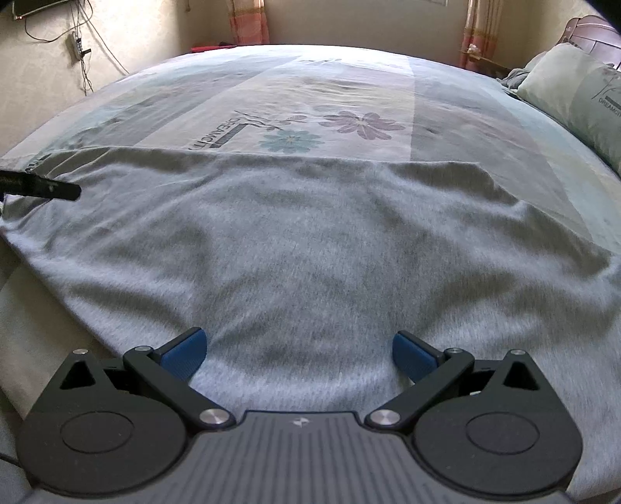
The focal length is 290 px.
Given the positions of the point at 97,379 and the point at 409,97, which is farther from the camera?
the point at 409,97

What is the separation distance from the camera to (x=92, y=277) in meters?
0.166

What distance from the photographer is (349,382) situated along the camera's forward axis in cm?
12.4

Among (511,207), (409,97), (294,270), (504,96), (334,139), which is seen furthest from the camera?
(504,96)

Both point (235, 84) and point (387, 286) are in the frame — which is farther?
point (235, 84)

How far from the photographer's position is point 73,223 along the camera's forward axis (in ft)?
0.690

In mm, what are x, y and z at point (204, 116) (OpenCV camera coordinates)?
(-143, -222, 366)

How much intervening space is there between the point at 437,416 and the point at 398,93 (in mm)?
545

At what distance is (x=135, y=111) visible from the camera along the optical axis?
437mm

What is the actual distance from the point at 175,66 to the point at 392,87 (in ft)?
2.697

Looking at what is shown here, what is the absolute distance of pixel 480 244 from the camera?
0.178m

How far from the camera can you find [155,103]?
451 mm

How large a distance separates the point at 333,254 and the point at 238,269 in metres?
0.059

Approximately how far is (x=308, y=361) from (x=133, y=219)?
0.181 meters

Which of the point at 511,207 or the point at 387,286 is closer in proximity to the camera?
the point at 387,286

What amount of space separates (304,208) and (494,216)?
0.157 m

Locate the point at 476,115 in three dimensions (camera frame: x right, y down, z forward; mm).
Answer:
(310, -271, 396)

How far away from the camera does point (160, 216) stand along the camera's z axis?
207mm

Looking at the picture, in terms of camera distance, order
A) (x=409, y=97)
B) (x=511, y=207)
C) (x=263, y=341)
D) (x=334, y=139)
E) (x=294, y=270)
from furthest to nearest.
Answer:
(x=409, y=97) > (x=334, y=139) > (x=511, y=207) > (x=294, y=270) > (x=263, y=341)

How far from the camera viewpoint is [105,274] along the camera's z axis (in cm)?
16.9

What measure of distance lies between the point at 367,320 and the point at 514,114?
0.658 m

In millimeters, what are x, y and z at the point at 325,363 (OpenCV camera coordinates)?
(11, 46, 132)

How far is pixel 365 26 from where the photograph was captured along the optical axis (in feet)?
5.258
